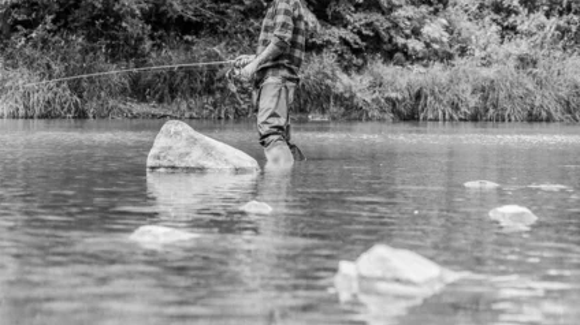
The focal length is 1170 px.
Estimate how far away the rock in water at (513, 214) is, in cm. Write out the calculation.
Opposite edges: (488, 214), (537, 216)
Physical span ≈ 33.9 cm
Span in pixels = √((537 - 488)² + (216 - 214)²) = 49 px
Depth = focal length · physical span / span in pixels = 1170 · 33.9 / 49 = 809.4 cm
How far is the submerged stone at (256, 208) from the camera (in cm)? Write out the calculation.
Opposite edges: (240, 206), (272, 211)
Physical span ≈ 23.9 cm
Span in pixels = √((272 - 240)² + (211 - 206)²) = 32 px
Depth = focal length · physical span / span in pixels = 1170 · 23.9 / 32 = 873.8 cm
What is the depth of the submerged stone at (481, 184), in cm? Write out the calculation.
Opposite edges: (463, 184), (499, 184)
Physical span ≈ 33.3 cm
Span in pixels = 499 - 463 = 36 px
Depth = focal length · physical span / span in pixels = 1170 · 33.3 / 36 = 1082.2 cm
